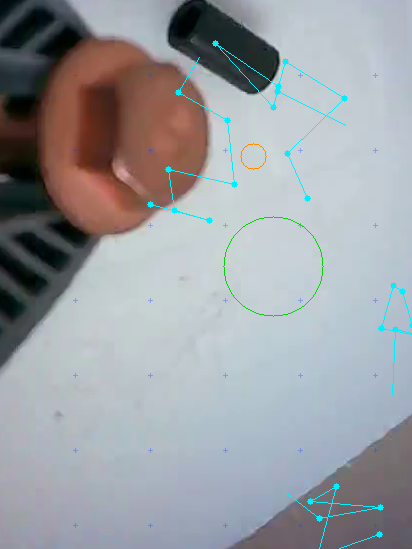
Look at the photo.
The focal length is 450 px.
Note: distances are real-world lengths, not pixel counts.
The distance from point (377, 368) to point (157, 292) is 0.124 m.
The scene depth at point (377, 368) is 0.229 m.
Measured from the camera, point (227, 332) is 0.268 m away.
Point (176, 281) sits 0.263 m from the camera.
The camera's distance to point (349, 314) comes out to 0.245 m.
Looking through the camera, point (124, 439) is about 0.250 m away.
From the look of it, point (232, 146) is 0.262 m from the camera.
